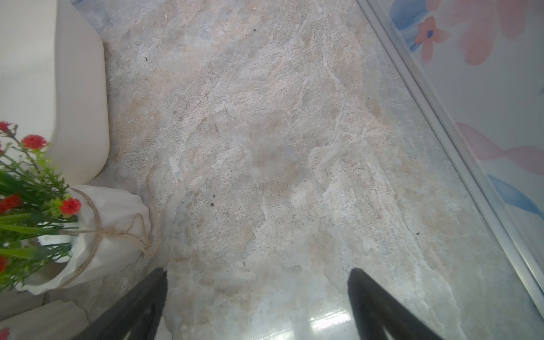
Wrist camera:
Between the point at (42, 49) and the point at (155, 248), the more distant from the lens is the point at (42, 49).
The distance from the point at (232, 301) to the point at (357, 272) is 19.5 centimeters.
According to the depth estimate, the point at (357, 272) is 8.8 centimeters from the camera.
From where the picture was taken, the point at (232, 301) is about 23.2 centimeters away.
